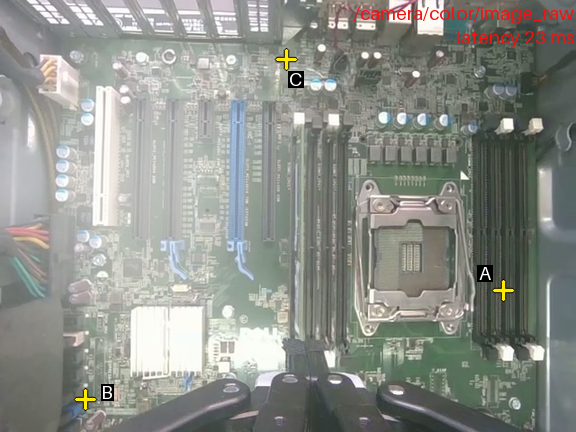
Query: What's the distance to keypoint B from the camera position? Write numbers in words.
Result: two hundred twenty-five millimetres
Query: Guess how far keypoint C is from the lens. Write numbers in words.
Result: two hundred thirty-eight millimetres
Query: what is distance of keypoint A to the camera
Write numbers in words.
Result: two hundred forty millimetres
